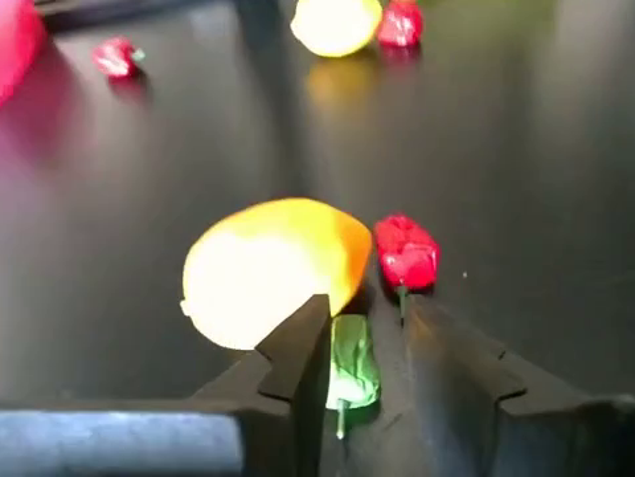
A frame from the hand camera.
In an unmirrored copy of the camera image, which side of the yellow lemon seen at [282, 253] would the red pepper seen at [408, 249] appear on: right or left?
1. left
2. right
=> 2. right
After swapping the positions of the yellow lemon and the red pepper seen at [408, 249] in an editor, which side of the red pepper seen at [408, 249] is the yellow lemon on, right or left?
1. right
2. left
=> 1. right
